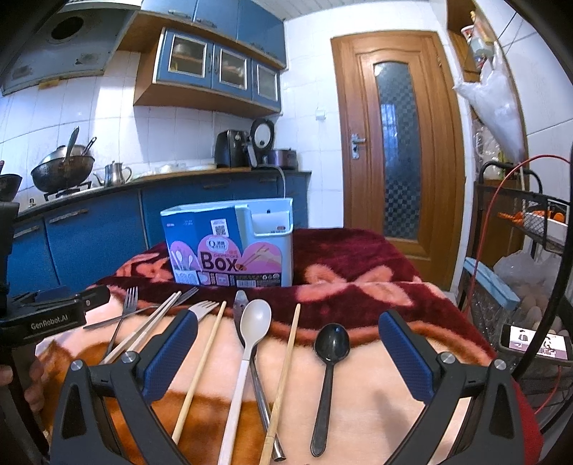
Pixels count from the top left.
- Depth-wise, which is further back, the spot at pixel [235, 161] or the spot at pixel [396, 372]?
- the spot at pixel [235, 161]
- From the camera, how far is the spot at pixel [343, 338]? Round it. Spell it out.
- seventeen centimetres
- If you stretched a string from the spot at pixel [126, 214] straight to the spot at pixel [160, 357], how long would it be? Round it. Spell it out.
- seventy-six centimetres
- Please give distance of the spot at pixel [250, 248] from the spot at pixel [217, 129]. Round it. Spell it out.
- one hundred fifty-three centimetres
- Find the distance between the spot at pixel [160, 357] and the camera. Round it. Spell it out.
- seven centimetres
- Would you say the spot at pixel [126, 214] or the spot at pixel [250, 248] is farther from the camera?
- the spot at pixel [126, 214]
